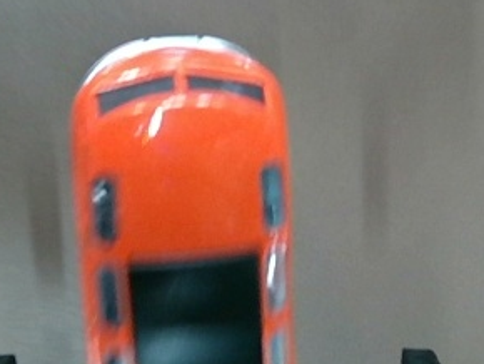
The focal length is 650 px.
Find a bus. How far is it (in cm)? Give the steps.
Pixel: (179, 142)
Edges: (82, 280), (290, 273)
Size in pixels = √((290 - 82)² + (280 - 273)²) = 208 px
Real size ≈ 4.8 cm
Depth = focal length × real size / size in pixels = 650 × 4.8 / 208 = 15.0 cm
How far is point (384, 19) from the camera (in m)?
0.191
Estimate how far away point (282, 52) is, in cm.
18.6
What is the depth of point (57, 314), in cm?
18.2
